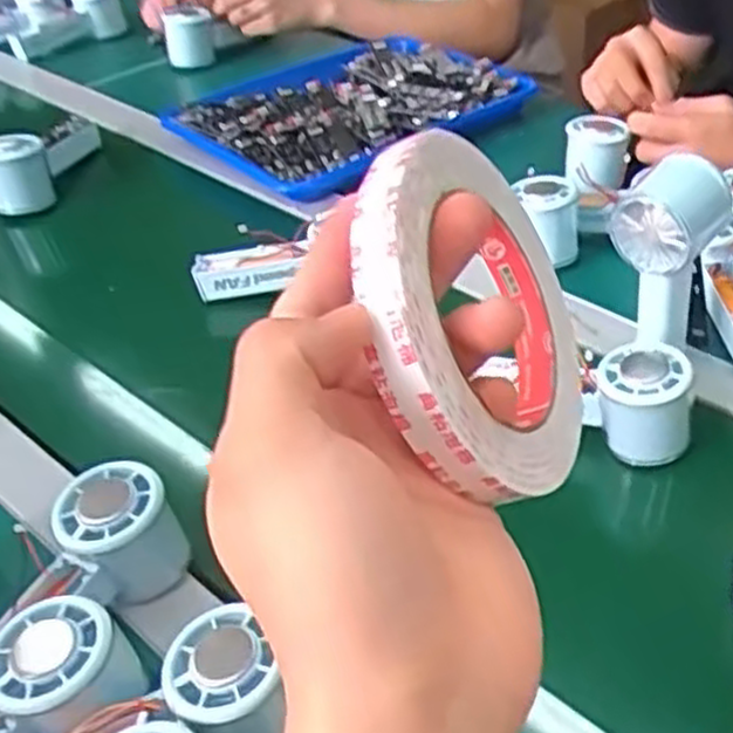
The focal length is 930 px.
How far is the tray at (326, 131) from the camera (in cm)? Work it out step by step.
Edge pixels: (161, 119), (536, 84)
Physical span ≈ 37.9 cm
Apparent span = √((536 - 161)² + (119 - 84)²) = 377 px
Distance = focal length × physical span / apparent span = 930 × 37.9 / 377 = 93.5 cm
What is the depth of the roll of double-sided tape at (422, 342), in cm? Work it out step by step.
Edge pixels: (416, 133), (513, 500)
Physical span ≈ 11.6 cm
Apparent span = √((513 - 416)² + (500 - 133)²) = 380 px
Distance = focal length × physical span / apparent span = 930 × 11.6 / 380 = 28.4 cm
